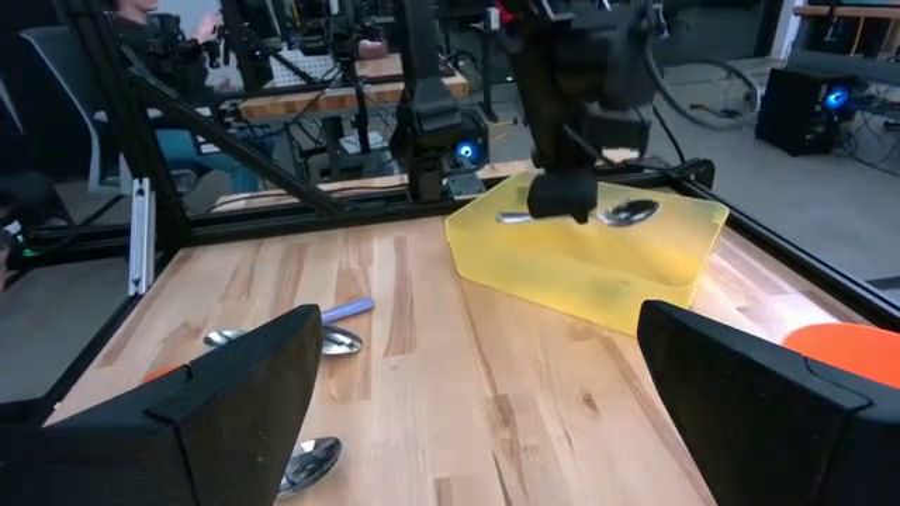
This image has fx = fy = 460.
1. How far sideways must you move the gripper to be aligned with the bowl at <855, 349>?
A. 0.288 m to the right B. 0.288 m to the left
A.
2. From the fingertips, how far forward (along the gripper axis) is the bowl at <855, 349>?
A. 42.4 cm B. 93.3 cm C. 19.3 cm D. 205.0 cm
C.
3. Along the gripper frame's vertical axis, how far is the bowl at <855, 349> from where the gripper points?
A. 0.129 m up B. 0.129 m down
B.
